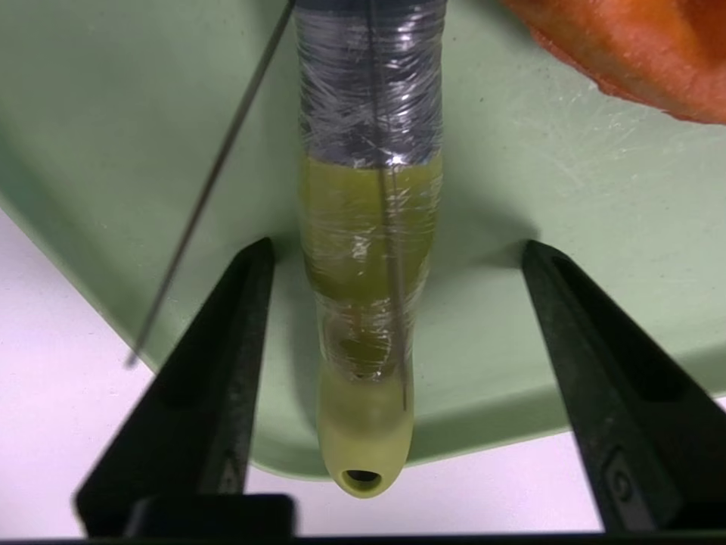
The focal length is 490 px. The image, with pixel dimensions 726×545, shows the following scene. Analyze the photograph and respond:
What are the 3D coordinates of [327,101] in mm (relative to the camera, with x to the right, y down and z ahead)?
(-6, -28, 81)

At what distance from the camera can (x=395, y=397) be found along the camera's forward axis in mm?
120

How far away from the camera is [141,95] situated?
4.07 inches

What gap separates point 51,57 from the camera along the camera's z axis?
99 millimetres

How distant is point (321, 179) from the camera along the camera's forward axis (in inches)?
3.54

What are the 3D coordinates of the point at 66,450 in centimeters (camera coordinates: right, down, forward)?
(-11.0, 6.6, 17.8)

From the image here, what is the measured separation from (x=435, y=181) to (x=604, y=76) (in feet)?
0.108

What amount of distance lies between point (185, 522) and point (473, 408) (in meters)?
0.116

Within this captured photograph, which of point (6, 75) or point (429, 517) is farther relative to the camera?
point (429, 517)

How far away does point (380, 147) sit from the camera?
0.084 m

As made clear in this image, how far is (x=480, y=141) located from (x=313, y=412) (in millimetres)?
102

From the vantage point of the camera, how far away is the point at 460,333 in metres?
0.141

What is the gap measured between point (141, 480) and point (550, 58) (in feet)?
0.343

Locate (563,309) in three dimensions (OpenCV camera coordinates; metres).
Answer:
(0.043, 0.008, 0.105)

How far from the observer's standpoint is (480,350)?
145 millimetres

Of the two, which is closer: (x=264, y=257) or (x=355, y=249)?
(x=355, y=249)

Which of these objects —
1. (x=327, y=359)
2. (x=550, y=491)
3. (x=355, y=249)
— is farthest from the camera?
(x=550, y=491)

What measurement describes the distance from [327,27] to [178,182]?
5.7 centimetres

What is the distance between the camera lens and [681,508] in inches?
2.61

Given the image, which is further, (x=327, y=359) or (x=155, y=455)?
(x=327, y=359)

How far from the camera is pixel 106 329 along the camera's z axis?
145 millimetres

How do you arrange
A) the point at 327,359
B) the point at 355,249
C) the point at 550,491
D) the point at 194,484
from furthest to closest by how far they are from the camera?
1. the point at 550,491
2. the point at 327,359
3. the point at 355,249
4. the point at 194,484

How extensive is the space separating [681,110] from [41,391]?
0.189 metres
